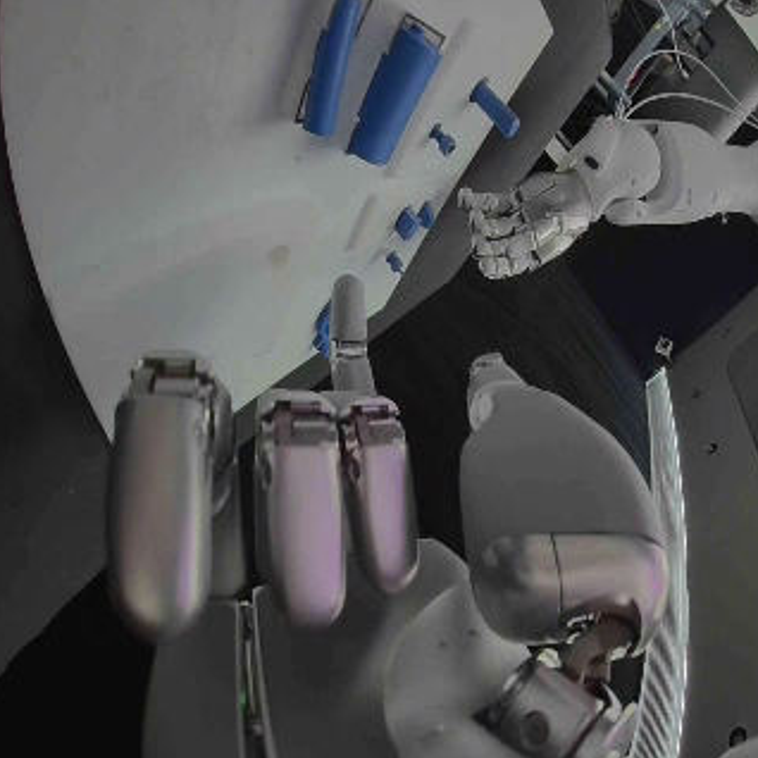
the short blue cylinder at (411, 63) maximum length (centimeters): 6.0
